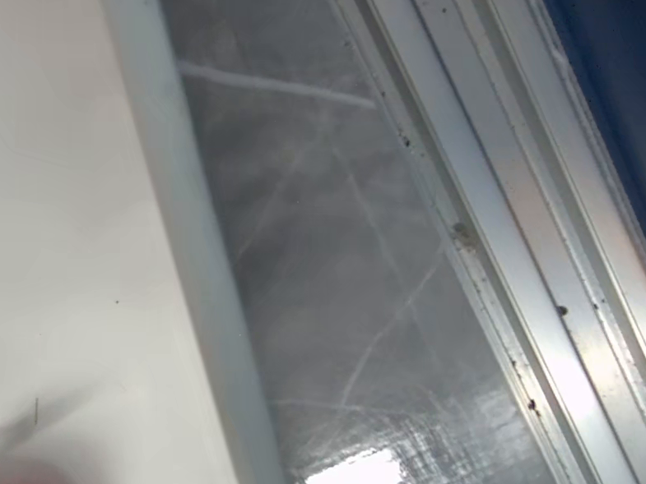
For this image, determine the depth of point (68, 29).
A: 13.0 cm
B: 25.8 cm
A
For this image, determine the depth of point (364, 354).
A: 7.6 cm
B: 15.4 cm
B
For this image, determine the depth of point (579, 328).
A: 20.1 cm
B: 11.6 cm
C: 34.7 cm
A
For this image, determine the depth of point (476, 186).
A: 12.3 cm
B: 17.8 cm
B
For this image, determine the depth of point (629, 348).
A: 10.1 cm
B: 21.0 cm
B
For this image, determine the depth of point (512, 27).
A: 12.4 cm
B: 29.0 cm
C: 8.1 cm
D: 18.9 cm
D
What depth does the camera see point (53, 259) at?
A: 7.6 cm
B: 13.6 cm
B
